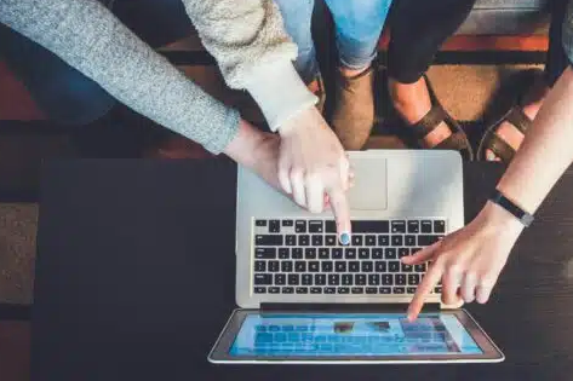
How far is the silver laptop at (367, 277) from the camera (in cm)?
80.7
